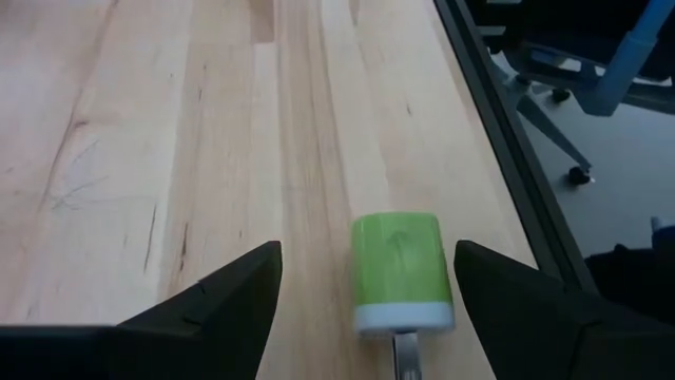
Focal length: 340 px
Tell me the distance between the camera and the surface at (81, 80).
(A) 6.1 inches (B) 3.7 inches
A
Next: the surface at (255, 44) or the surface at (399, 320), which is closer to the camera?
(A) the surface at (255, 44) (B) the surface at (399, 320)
B
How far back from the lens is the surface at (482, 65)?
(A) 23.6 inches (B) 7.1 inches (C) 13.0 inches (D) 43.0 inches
B
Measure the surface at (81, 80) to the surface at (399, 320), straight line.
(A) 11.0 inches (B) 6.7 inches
B
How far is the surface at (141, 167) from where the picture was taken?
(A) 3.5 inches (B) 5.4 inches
B
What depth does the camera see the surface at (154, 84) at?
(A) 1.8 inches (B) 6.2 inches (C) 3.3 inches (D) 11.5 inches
B
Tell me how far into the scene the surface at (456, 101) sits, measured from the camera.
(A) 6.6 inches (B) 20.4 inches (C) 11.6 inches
A
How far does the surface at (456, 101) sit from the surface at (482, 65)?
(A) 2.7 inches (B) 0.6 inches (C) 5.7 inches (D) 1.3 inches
D
